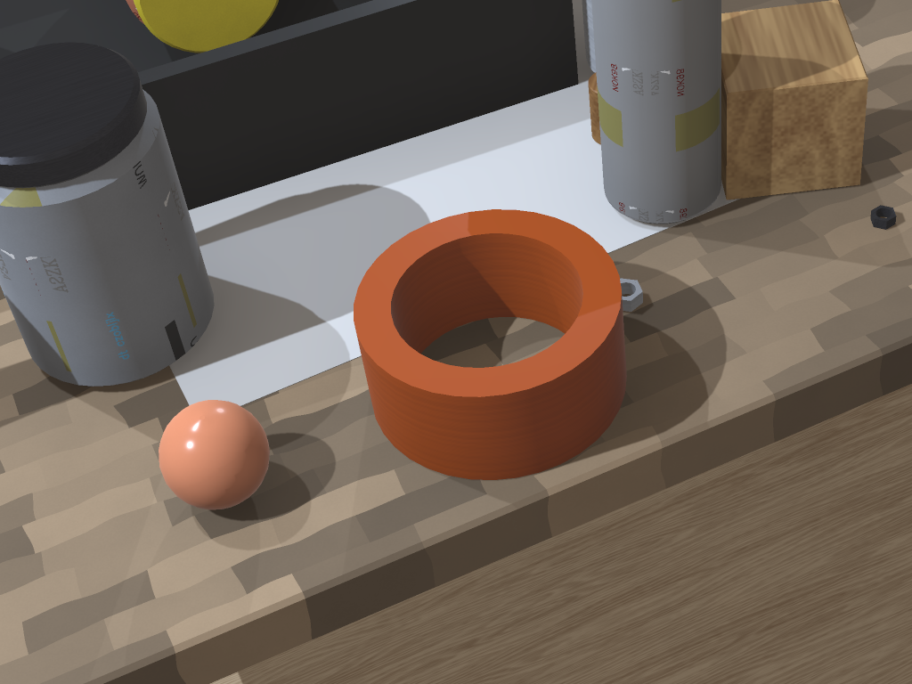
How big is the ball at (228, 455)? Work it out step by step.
Real size ≈ 4.2 cm
Edge pixels: (158, 455), (269, 455)
Size in pixels = 269 − 158 = 111 px
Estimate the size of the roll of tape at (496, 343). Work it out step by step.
Real size ≈ 10.1 cm
Edge pixels: (362, 357), (623, 331)
Size in pixels = √((623 − 362)² + (357 − 331)²) = 262 px
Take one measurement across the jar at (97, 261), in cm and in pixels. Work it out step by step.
Real size ≈ 14.3 cm
Edge pixels: (33, 47), (134, 380)
Size in pixels = √((134 − 33)² + (380 − 47)²) = 348 px
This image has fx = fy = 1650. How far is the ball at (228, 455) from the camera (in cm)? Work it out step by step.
Depth = focal length × real size ÷ size in pixels = 1650 × 4.2 ÷ 111 = 62.4 cm
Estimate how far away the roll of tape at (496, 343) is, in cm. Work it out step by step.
Depth = focal length × real size ÷ size in pixels = 1650 × 10.1 ÷ 262 = 63.6 cm
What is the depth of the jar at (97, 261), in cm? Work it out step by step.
Depth = focal length × real size ÷ size in pixels = 1650 × 14.3 ÷ 348 = 67.8 cm
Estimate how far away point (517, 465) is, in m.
0.64
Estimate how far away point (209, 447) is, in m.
0.62
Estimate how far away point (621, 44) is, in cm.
67.0
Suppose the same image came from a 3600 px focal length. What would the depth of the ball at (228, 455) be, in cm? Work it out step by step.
Depth = focal length × real size ÷ size in pixels = 3600 × 4.2 ÷ 111 = 136.2 cm
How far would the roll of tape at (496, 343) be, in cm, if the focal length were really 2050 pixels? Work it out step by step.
Depth = focal length × real size ÷ size in pixels = 2050 × 10.1 ÷ 262 = 79.0 cm
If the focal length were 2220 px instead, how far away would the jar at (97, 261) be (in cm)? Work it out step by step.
Depth = focal length × real size ÷ size in pixels = 2220 × 14.3 ÷ 348 = 91.2 cm
